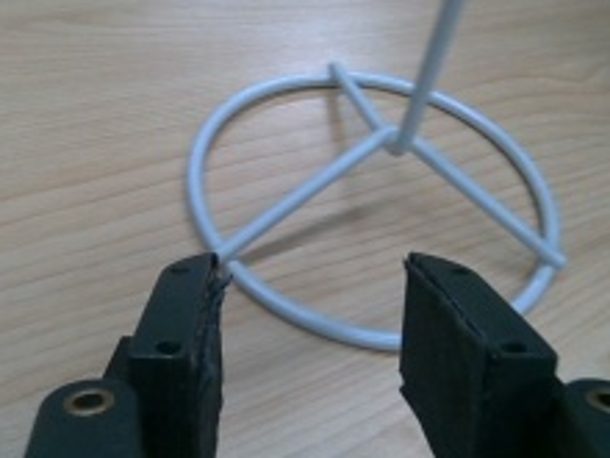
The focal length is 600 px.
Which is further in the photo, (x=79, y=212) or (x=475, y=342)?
(x=79, y=212)

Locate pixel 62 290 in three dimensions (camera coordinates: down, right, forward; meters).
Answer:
(0.019, -0.075, 0.180)

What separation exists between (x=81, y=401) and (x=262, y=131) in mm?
184

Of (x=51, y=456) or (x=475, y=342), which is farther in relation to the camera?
(x=475, y=342)

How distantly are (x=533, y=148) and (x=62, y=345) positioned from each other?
20.2 centimetres

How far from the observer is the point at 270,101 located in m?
0.256

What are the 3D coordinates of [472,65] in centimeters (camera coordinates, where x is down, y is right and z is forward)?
(-7.7, 7.8, 29.9)

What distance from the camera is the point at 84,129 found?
228 mm

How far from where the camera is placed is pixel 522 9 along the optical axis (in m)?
0.343

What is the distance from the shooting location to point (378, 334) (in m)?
0.185

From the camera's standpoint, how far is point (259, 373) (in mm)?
173

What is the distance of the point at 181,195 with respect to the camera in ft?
0.702

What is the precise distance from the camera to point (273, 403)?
16.8 cm

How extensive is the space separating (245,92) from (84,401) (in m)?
0.196

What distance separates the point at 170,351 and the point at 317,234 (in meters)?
0.139

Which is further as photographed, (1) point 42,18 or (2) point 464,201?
(1) point 42,18

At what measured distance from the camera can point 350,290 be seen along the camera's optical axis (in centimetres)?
19.9

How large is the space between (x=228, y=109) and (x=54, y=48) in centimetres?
8.6

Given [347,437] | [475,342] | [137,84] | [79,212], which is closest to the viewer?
[475,342]

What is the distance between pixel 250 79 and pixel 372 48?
0.066 metres

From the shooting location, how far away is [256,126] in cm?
24.4

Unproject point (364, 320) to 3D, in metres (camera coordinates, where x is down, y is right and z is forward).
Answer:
(0.029, 0.018, 0.191)

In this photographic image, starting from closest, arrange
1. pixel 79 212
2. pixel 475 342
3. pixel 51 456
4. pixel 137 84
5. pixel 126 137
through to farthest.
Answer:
pixel 51 456, pixel 475 342, pixel 79 212, pixel 126 137, pixel 137 84
